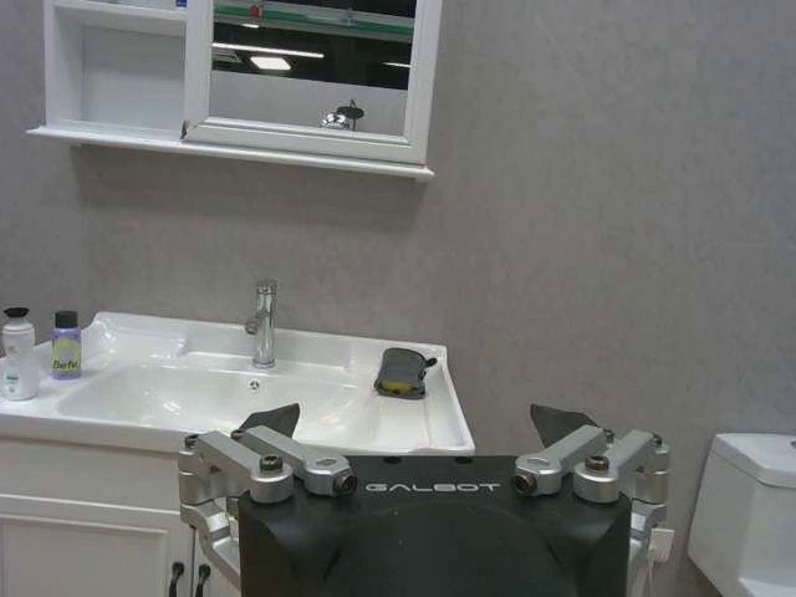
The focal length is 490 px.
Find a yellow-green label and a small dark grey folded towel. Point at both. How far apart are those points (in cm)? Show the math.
Yellow-green label: pixel (66, 345), depth ≈ 85.4 cm
Small dark grey folded towel: pixel (401, 373), depth ≈ 98.0 cm
Offset in the image plane ≈ 59.9 cm
Depth offset = 98.0 − 85.4 = 12.6 cm
Total distance = √(offset in the image plane² + depth offset²) = √(59.9² + 12.6²) = 61.2 cm
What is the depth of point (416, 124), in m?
0.935
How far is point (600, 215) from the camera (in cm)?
106.7
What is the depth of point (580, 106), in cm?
102.8
